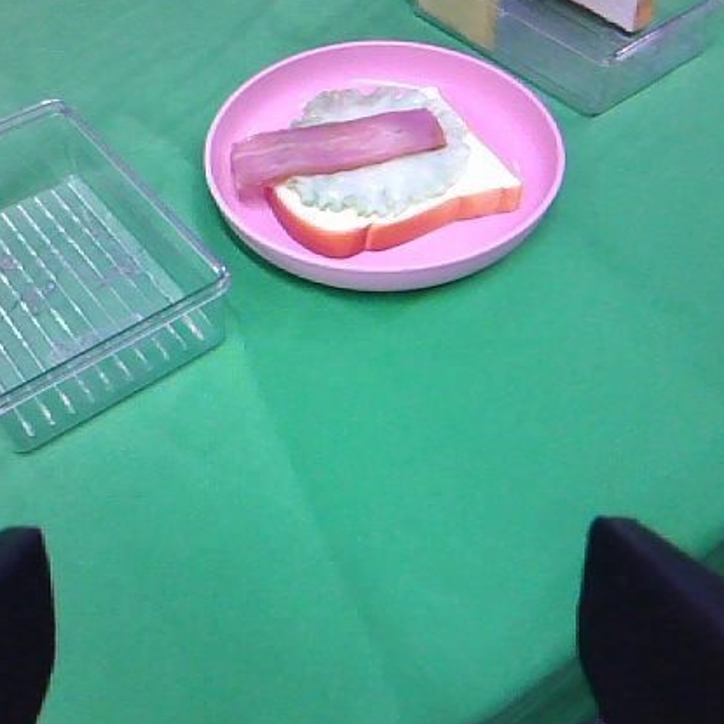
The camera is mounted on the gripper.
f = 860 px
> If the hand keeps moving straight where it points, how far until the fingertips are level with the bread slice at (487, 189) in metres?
About 0.39 m
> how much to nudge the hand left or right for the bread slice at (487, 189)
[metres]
Right by 0.11 m
